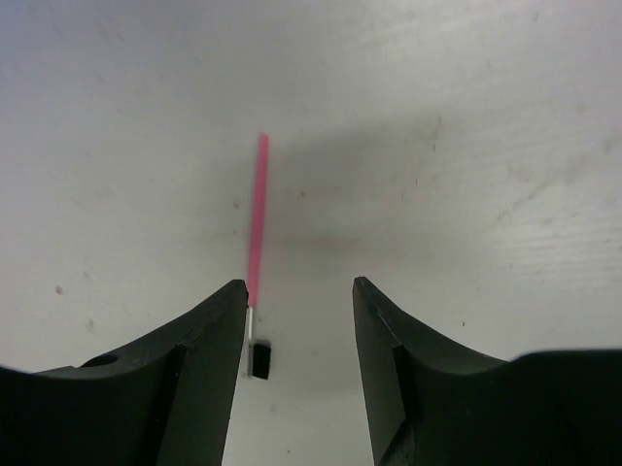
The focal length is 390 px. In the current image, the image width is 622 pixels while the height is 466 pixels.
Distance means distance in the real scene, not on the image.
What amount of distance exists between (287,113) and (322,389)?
0.15 meters

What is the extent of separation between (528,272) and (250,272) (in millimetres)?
128

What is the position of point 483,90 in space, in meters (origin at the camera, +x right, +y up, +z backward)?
(0.065, 0.056, -0.146)

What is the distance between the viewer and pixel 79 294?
0.725 ft

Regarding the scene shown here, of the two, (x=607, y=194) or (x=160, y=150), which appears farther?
(x=160, y=150)

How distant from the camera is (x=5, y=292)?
232 mm

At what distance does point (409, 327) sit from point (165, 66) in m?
0.15

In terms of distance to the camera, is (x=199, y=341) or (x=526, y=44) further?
(x=526, y=44)

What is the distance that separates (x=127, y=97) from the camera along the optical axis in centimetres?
17.3

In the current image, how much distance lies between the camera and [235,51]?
15.8 centimetres

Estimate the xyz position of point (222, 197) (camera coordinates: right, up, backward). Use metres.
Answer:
(-0.043, 0.018, -0.182)

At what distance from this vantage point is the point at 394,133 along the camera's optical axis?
158 mm

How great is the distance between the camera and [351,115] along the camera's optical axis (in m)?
0.16

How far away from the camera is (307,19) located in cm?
14.9

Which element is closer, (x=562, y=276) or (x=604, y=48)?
(x=604, y=48)

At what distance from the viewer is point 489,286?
173 mm

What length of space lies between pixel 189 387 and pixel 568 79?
16.1 cm

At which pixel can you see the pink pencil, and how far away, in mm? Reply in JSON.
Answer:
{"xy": [257, 218], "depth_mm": 181}
